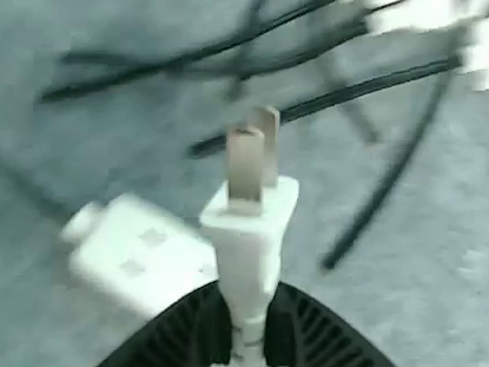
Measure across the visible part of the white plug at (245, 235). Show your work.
True size ≈ 1.4 cm
Endpoints: (201, 226), (281, 243)
Apparent size = sqrt((281 - 201)^2 + (243 - 226)^2) = 82 px
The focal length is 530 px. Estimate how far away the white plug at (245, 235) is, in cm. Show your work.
Distance from the camera = focal length * true size / apparent size = 530 * 1.4 / 82 = 9.0 cm
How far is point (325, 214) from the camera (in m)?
0.210
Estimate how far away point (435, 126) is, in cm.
23.1
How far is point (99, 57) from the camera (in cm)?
19.8
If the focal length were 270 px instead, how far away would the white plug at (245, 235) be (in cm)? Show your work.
Distance from the camera = focal length * true size / apparent size = 270 * 1.4 / 82 = 4.6 cm
